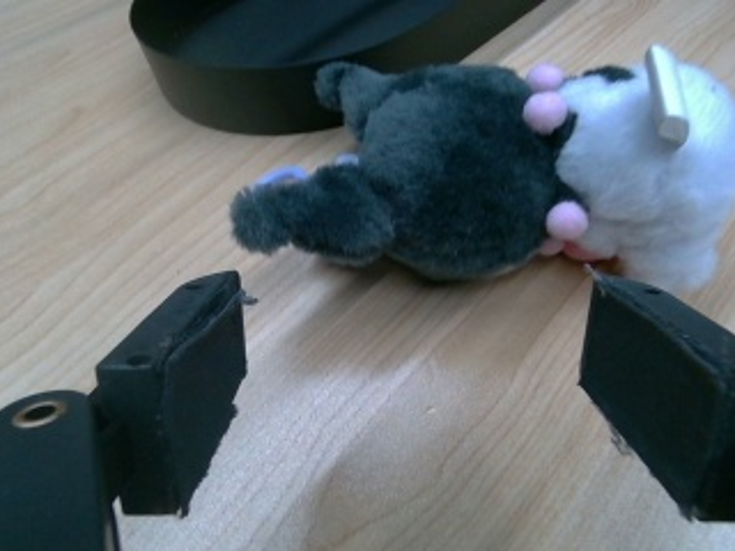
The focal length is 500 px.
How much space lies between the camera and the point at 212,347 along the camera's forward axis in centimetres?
8.3

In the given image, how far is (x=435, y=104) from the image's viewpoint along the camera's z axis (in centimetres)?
13.1

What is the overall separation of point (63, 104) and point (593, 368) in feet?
0.872

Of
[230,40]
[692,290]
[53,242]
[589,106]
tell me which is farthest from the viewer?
[230,40]

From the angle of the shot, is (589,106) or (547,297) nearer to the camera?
(589,106)

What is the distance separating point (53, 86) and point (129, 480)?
26.0 cm

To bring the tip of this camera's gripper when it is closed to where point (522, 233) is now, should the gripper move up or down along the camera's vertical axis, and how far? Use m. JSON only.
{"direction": "up", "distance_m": 0.019}

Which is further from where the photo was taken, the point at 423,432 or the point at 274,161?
the point at 274,161

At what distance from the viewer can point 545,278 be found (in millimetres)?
154

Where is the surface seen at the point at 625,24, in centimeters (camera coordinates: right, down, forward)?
(12.3, -12.0, 23.7)

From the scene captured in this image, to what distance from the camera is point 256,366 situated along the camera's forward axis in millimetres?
145

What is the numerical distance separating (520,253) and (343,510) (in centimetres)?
8.0

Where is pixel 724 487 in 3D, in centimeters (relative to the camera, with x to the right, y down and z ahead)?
(4.8, 2.9, 6.7)

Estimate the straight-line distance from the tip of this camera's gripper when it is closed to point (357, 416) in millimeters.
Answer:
38

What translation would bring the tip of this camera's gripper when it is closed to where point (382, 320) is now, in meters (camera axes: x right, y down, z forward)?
(-0.005, 0.006, 0.037)

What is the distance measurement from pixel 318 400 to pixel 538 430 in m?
0.058

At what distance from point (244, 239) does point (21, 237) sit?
0.120 m

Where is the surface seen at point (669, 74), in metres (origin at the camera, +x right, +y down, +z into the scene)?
(0.065, -0.043, 0.106)

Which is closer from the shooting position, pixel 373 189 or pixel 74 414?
pixel 74 414

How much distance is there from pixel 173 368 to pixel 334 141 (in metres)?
0.153

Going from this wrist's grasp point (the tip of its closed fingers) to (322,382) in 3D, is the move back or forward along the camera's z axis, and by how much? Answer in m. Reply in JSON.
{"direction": "forward", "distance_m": 0.027}

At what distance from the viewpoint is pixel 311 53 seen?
0.791 ft

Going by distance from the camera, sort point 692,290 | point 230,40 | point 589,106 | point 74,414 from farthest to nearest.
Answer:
point 230,40 > point 692,290 > point 589,106 > point 74,414

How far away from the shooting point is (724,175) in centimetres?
11.6

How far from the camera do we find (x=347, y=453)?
0.127 metres

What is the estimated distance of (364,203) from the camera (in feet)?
0.422

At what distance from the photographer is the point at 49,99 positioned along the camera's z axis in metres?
0.248
